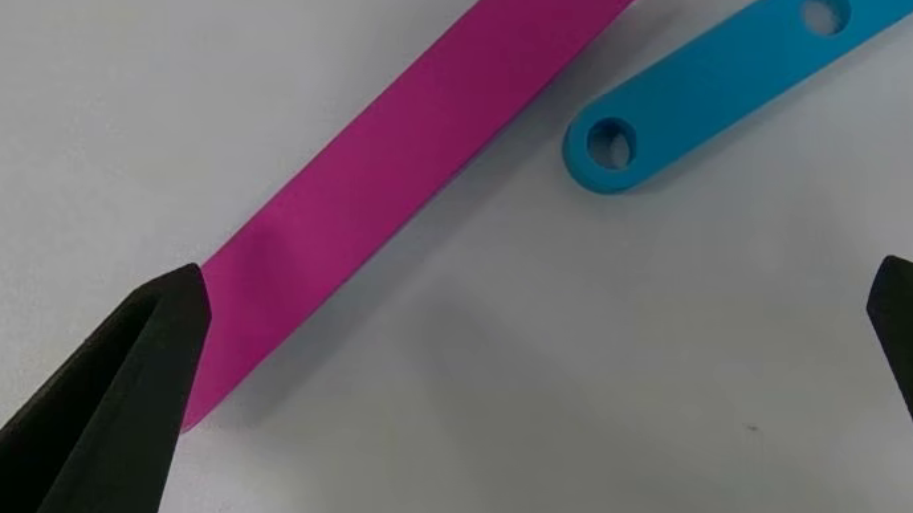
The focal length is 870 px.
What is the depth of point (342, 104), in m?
0.172
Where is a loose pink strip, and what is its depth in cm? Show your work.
Location: (427, 145)
Endpoints: (354, 119), (430, 199)
Size in pixels = sqrt((430 - 354)**2 + (199 - 119)**2) = 110 px
Physical size ~ 2.0 cm
Depth = focal length * physical size / size in pixels = 870 * 2.0 / 110 = 15.8 cm
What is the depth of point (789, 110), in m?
0.178
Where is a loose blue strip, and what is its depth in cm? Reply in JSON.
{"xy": [818, 13], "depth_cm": 17.5}
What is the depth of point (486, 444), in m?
0.174
